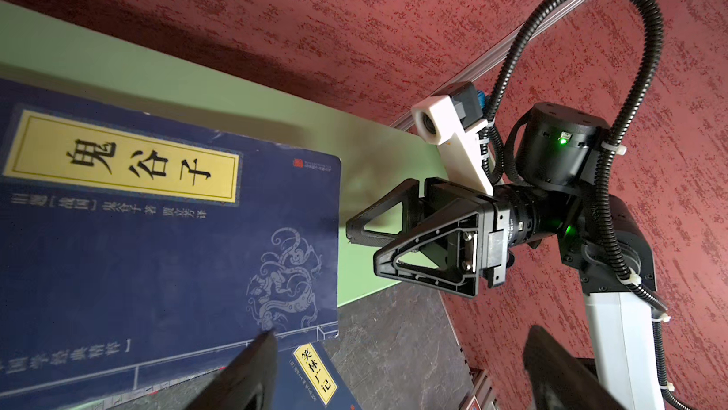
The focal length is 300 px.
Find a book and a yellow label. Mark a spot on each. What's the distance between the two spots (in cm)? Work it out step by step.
Book: pixel (159, 230), depth ≈ 16.0 cm
Yellow label: pixel (62, 151), depth ≈ 14.1 cm
Gap across the image ≈ 4.9 cm
Depth gap = 16.0 - 14.1 = 1.9 cm
Straight-line distance = √(gap across the image² + depth gap²) = √(4.9² + 1.9²) = 5.3 cm
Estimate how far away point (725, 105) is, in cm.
58.5
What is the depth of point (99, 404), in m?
0.130
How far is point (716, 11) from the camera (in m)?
0.592
